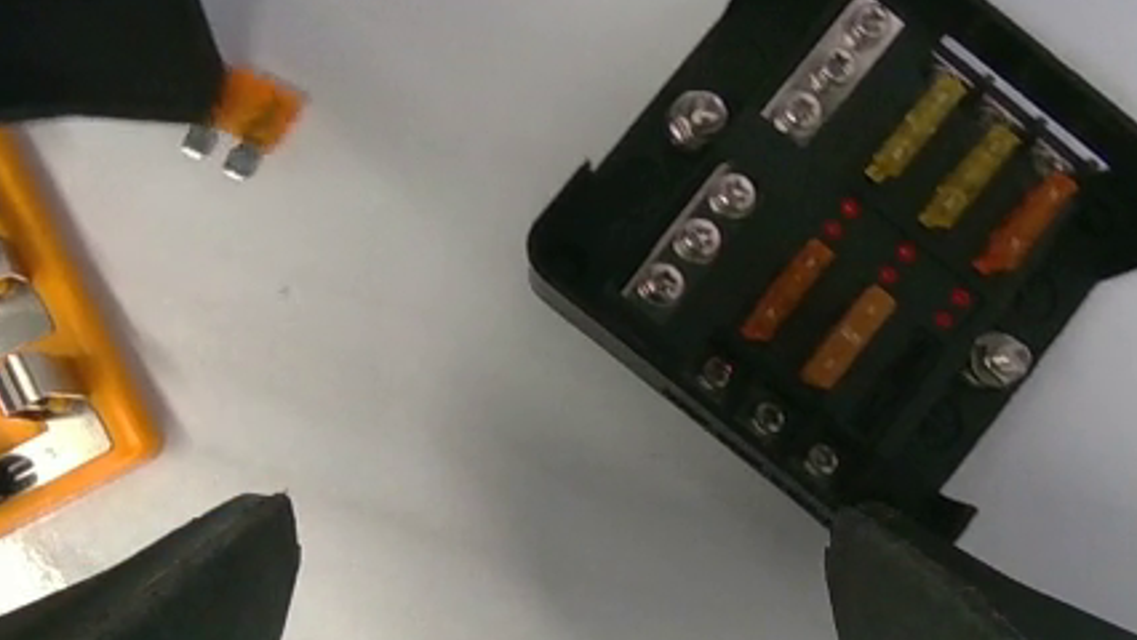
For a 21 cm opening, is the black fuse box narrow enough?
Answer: yes
